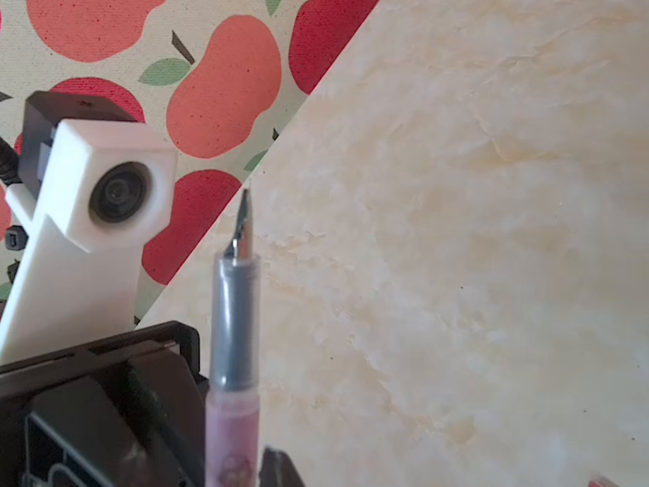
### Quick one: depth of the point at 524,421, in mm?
Maybe 346 mm.

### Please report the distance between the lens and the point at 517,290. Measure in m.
It's 0.382 m away.

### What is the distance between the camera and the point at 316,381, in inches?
I'd estimate 17.1 in.

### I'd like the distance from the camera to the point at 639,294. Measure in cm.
Somewhere near 34.5 cm.

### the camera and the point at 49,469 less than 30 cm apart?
Yep.

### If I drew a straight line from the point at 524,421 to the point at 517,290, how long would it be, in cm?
Around 8.3 cm.

